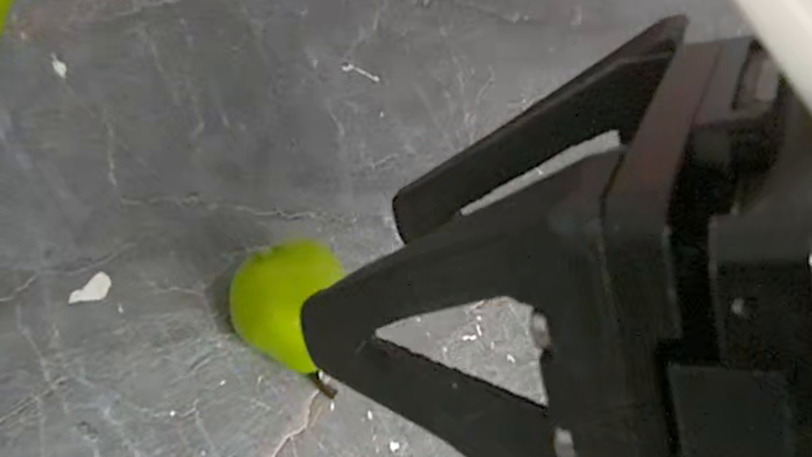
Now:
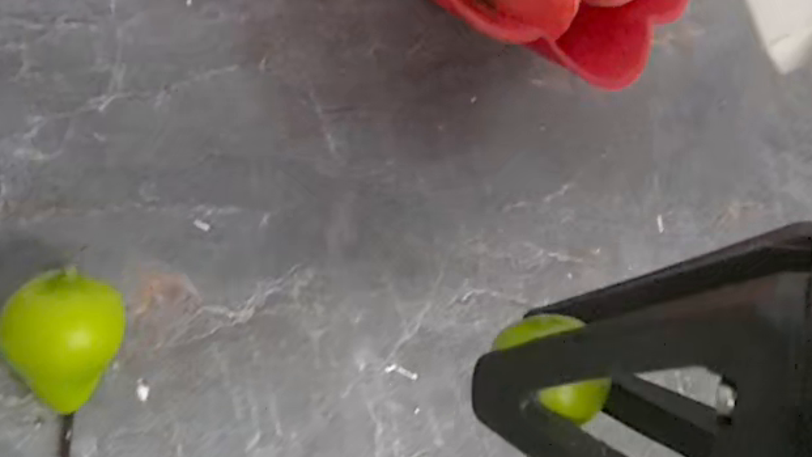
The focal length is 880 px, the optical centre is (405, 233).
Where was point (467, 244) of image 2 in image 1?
out of view
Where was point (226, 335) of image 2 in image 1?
[153, 15]
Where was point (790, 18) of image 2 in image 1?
moved
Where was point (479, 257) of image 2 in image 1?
out of view
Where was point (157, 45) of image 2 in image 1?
out of view
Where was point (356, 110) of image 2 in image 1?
out of view
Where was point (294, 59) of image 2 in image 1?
out of view
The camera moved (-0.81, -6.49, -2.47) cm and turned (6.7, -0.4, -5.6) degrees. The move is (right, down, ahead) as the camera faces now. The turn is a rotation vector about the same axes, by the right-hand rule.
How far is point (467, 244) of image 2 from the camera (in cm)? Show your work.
Match in image 1: out of view, so can't triangulate
Depth ≈ 36.3 cm
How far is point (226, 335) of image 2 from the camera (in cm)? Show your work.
Match in image 1: (153, 15)
Lens distortion: small, but non-square pixels can throw off triangulation
Depth ≈ 27.9 cm
